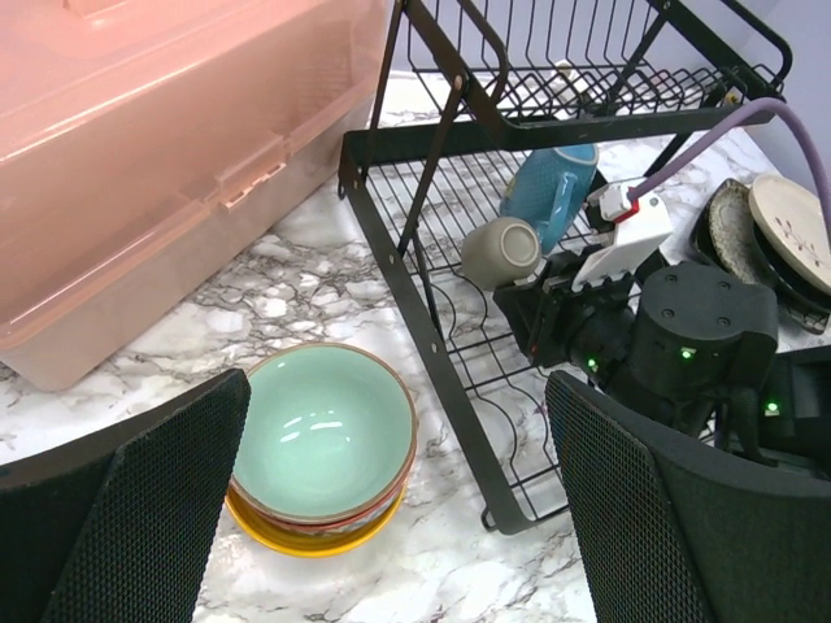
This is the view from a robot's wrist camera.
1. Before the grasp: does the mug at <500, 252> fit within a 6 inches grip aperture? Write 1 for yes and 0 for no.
1
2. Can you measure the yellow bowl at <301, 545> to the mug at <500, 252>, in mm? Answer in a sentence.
The direct distance between the yellow bowl at <301, 545> and the mug at <500, 252> works out to 281 millimeters.
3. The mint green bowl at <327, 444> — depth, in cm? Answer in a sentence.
In camera coordinates, the mint green bowl at <327, 444> has a depth of 33.5 centimeters.
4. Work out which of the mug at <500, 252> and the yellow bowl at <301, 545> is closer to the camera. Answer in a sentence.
Comparing the mug at <500, 252> with the yellow bowl at <301, 545>, the nearer to the camera is the yellow bowl.
